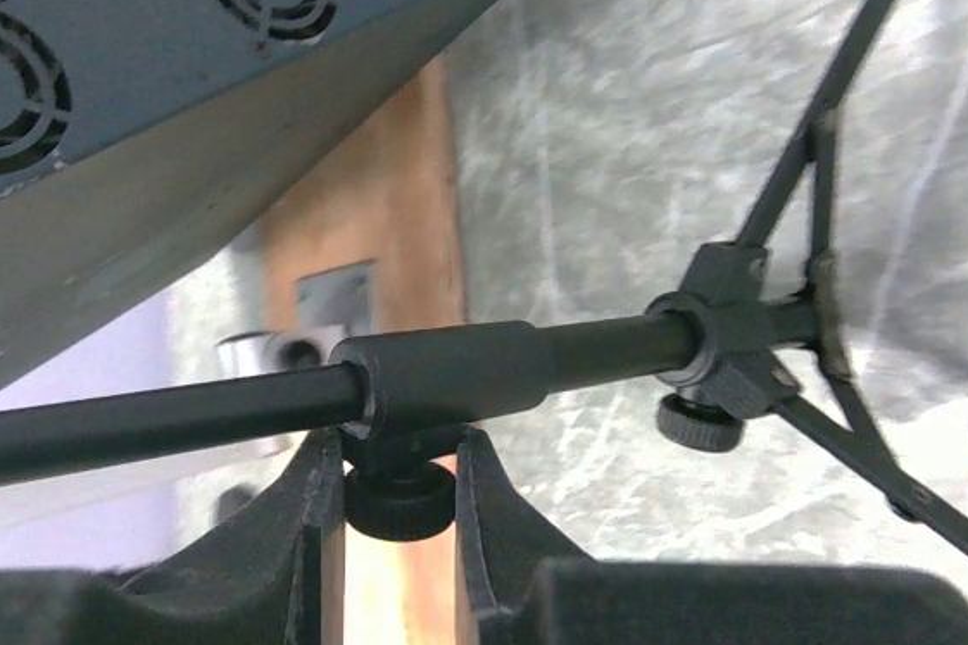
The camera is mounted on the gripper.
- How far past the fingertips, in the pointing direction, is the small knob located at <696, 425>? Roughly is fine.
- 3 centimeters
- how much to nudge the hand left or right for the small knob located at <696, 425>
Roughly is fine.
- Right 7 centimeters
